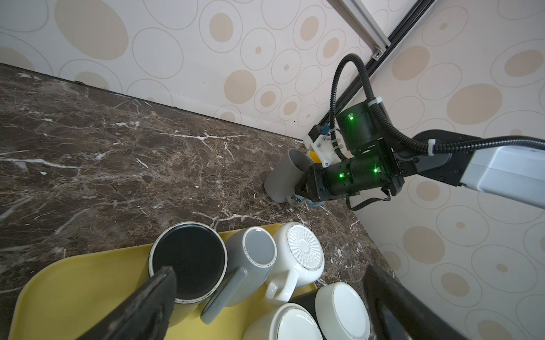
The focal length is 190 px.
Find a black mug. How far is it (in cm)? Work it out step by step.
Location: (189, 258)
Endpoints: (173, 225), (203, 300)
Size in the image = √((203 - 173)² + (300 - 225)²) = 81 px
Real size ≈ 7.8 cm
Depth = focal length × real size / size in the image = 190 × 7.8 / 81 = 18.3 cm
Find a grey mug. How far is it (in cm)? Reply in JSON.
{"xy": [259, 247], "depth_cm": 24.9}
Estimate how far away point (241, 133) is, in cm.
60.9
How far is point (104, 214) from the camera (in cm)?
26.9
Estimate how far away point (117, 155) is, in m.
0.335
